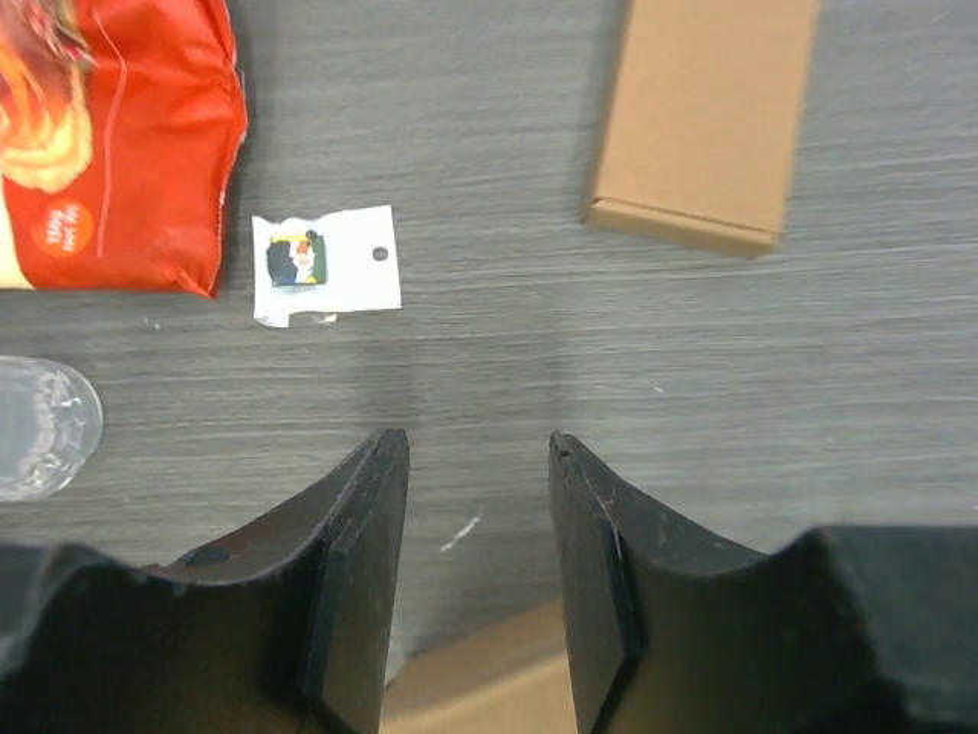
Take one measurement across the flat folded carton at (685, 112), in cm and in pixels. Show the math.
Physical size ~ 8.5 cm
Edge pixels: (607, 99), (797, 131)
Size in pixels = sqrt((797 - 607)**2 + (131 - 99)**2) = 193 px
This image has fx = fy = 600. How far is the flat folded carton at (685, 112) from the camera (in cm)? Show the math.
Depth = focal length * physical size / size in pixels = 600 * 8.5 / 193 = 26.4 cm
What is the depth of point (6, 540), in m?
0.276
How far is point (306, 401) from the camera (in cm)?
28.0
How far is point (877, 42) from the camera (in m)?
0.291
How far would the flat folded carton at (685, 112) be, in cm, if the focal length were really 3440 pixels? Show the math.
Depth = focal length * physical size / size in pixels = 3440 * 8.5 / 193 = 151.5 cm
